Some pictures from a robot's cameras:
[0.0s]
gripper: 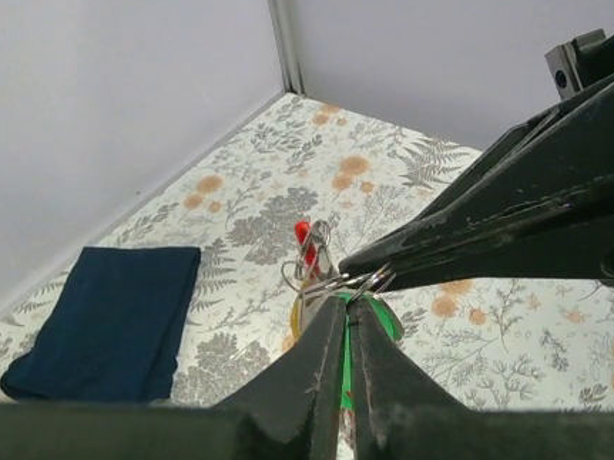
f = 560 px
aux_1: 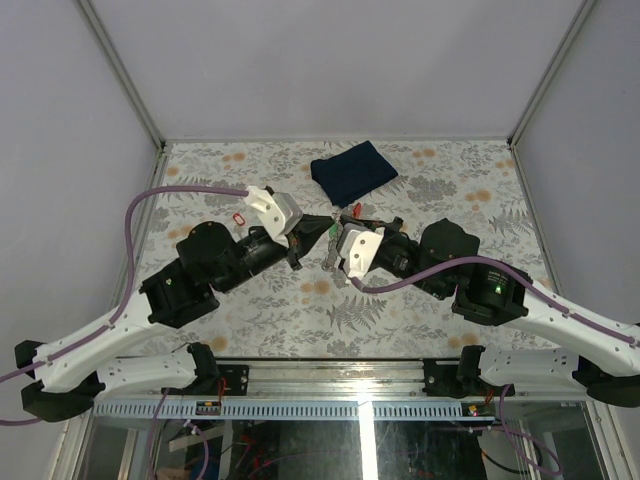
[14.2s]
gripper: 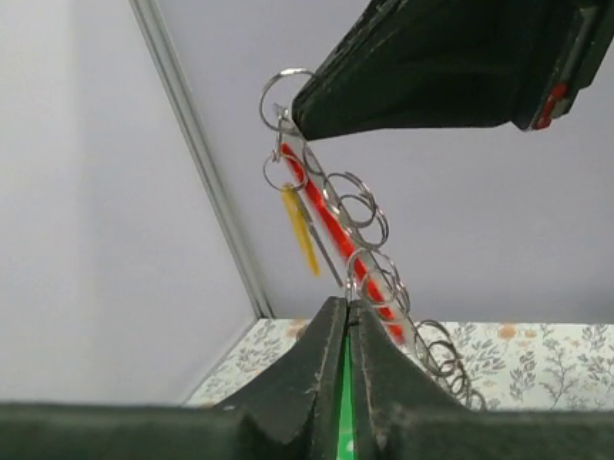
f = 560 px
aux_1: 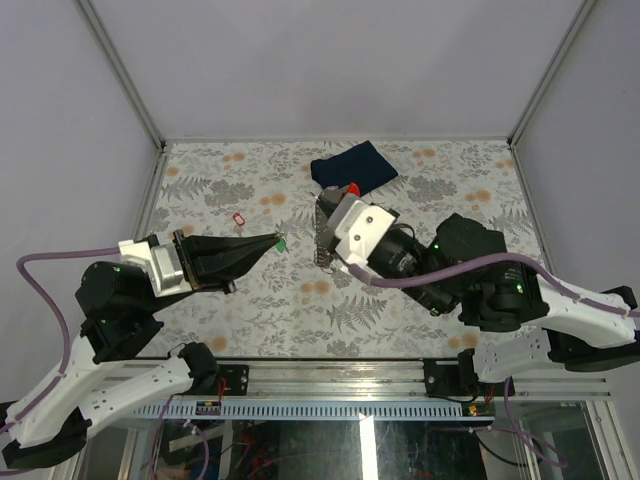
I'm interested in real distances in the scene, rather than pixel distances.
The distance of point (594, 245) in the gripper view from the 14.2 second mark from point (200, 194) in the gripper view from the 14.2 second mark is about 70.2 centimetres.
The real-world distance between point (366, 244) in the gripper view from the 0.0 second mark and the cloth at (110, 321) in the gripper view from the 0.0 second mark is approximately 32.2 centimetres.
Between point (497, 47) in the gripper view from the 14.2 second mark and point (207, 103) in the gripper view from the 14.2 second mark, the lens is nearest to point (497, 47) in the gripper view from the 14.2 second mark.
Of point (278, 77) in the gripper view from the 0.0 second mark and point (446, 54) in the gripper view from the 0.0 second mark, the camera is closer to point (446, 54) in the gripper view from the 0.0 second mark.
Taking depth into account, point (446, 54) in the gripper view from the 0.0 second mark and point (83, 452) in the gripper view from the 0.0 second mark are 85.5 centimetres apart.
